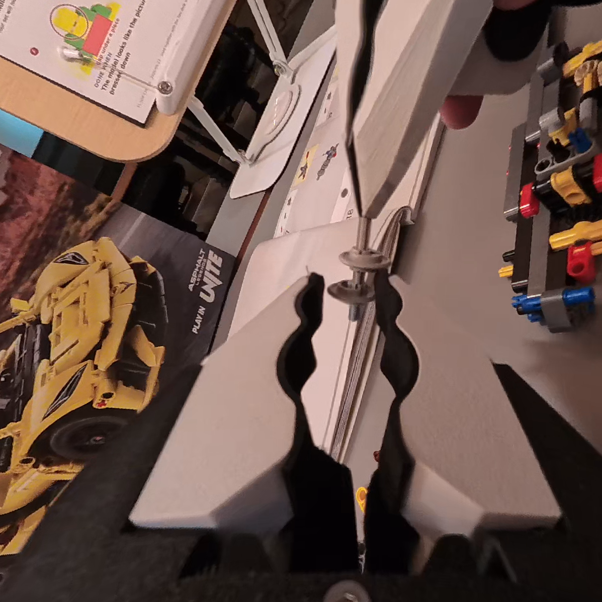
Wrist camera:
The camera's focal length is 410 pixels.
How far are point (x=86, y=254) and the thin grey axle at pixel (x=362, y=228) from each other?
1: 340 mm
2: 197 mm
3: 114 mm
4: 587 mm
1
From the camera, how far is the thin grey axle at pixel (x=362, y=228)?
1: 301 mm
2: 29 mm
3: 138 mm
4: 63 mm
3
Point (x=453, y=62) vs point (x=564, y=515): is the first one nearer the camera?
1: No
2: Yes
1
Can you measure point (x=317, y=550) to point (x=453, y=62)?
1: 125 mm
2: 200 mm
2
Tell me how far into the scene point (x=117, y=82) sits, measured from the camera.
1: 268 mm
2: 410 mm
2
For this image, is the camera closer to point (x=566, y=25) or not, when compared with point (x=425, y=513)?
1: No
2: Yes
1
